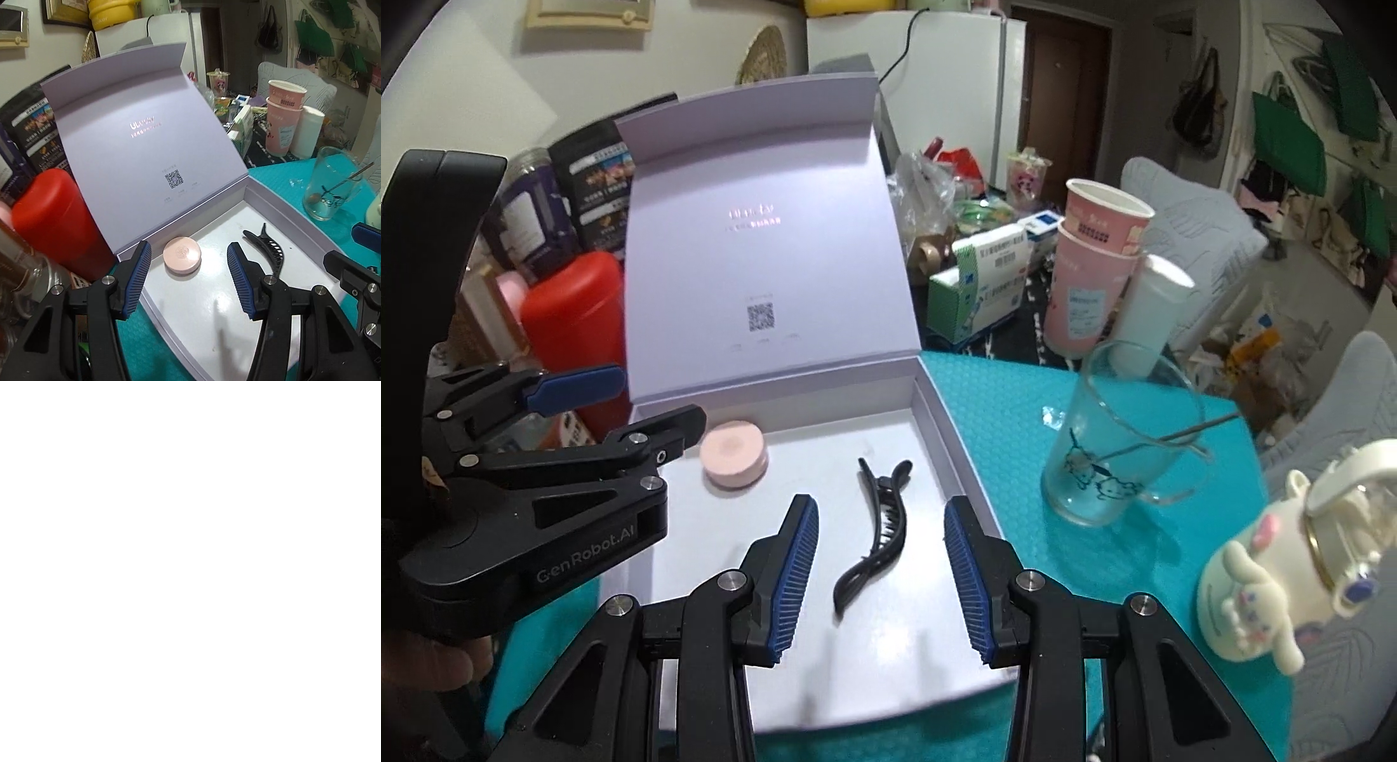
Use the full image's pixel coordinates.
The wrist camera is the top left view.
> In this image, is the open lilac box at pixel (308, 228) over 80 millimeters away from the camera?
yes
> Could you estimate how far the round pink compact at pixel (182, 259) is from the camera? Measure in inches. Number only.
8.5
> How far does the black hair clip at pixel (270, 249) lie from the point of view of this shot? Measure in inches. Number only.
8.6
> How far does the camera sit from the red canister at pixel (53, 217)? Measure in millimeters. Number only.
141
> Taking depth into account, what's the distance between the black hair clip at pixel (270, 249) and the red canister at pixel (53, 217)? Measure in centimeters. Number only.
26.4
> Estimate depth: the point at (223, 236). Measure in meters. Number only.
0.258
